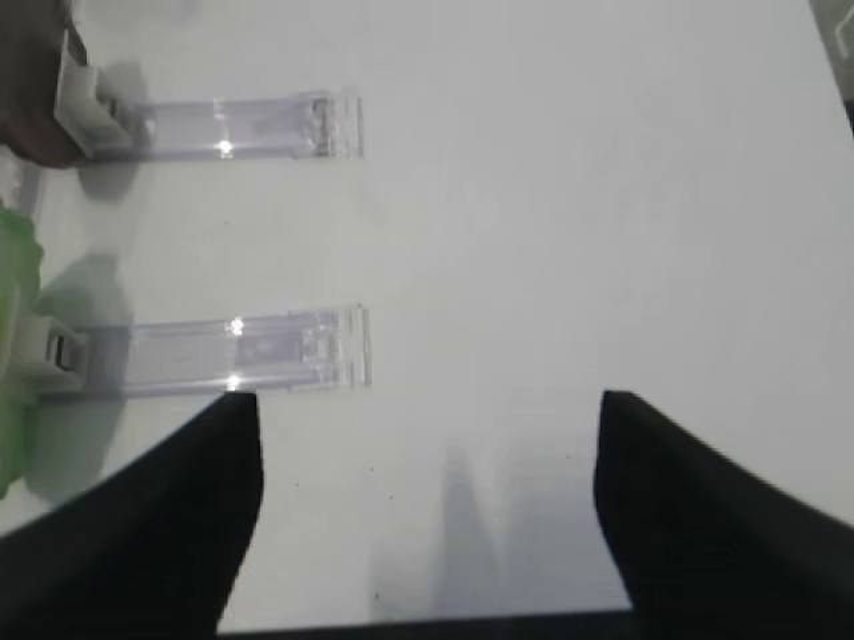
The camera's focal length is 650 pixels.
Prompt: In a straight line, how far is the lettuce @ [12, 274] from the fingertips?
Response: 227 millimetres

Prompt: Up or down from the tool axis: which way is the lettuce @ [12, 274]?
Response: down

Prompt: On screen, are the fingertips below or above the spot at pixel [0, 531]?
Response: above

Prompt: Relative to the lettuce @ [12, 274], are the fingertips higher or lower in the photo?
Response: lower

